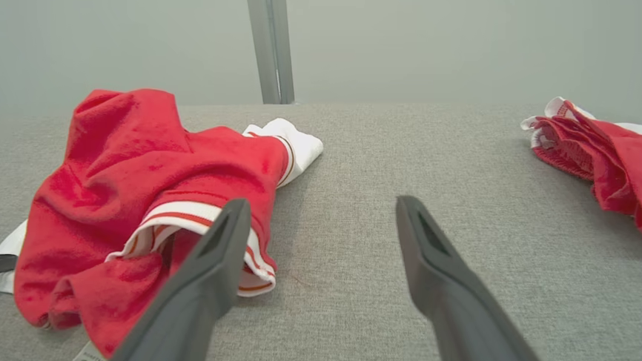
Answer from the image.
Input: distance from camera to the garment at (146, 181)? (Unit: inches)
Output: ~7.5 in
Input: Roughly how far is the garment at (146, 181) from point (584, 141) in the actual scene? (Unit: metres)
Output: ~0.296 m
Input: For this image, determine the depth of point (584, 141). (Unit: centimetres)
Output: ~26.8 cm
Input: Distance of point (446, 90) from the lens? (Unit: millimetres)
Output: ~780 mm
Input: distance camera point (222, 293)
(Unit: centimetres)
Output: ~8.3 cm
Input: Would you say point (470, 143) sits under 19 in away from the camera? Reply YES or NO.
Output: YES
